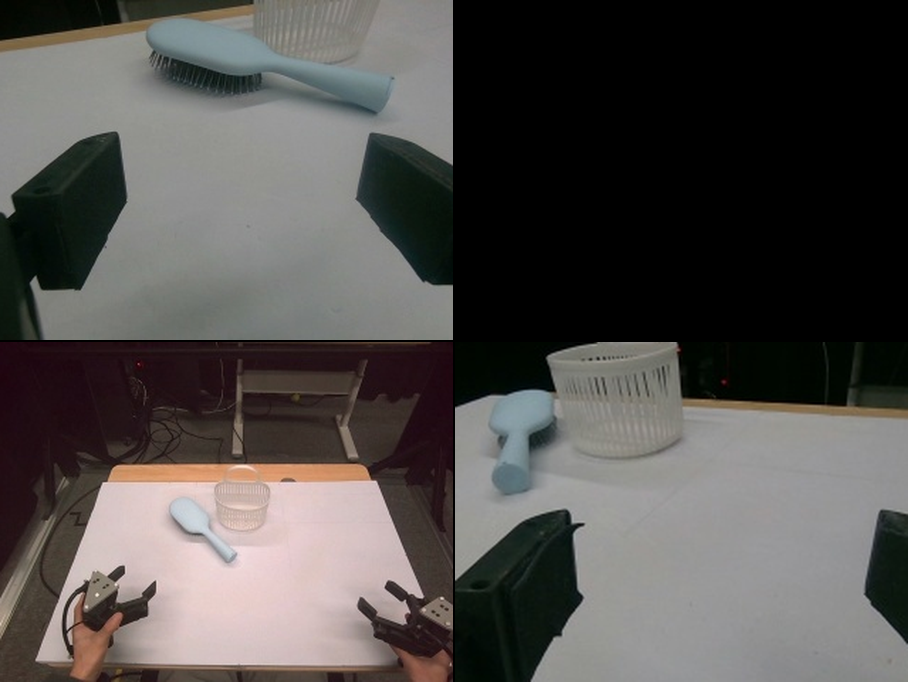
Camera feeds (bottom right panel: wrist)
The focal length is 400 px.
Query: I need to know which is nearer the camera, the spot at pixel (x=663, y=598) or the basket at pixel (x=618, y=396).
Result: The spot at pixel (x=663, y=598)
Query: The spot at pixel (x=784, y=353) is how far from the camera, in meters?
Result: 1.714 m
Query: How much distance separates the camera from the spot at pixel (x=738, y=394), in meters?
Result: 1.970 m
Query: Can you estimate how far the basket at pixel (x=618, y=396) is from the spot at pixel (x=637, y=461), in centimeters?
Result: 6.3 cm
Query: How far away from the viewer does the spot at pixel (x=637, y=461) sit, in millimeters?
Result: 393 mm
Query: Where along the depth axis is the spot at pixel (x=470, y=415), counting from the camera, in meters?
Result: 0.610 m
